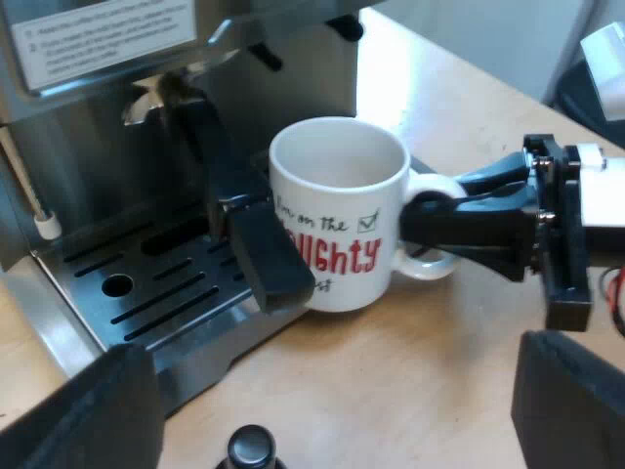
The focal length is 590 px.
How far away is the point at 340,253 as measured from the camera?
34.4 cm

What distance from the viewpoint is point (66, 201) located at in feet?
1.229

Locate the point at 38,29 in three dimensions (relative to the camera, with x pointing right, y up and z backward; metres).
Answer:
(-0.094, 0.074, -0.200)

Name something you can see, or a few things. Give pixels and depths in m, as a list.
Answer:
- tamper (252,447): 0.301 m
- wooden worktop (410,381): 0.415 m

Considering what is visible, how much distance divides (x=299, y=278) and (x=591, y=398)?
0.137 m

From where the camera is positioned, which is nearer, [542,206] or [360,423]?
[542,206]

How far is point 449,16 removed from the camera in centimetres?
147.4

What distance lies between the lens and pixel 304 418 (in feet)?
1.270

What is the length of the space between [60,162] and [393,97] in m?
0.410

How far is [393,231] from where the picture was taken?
1.133ft

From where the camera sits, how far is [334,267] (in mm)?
353

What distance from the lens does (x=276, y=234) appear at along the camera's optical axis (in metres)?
0.232

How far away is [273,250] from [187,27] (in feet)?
0.320

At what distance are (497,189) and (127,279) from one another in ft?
0.776

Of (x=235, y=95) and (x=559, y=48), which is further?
(x=559, y=48)

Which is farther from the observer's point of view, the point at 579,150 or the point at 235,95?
the point at 235,95

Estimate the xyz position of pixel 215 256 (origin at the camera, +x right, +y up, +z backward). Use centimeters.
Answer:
(-7.1, -0.5, -40.1)

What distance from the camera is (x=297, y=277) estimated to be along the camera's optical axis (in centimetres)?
21.8
